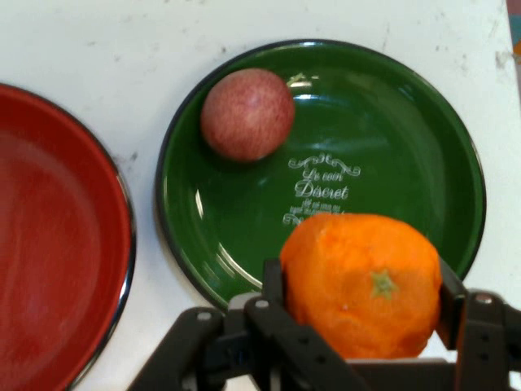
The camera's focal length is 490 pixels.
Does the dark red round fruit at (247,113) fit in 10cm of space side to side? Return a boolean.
true
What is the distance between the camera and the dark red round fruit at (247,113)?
32.3cm
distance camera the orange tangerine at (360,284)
14.9cm
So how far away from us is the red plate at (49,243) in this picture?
34.0cm
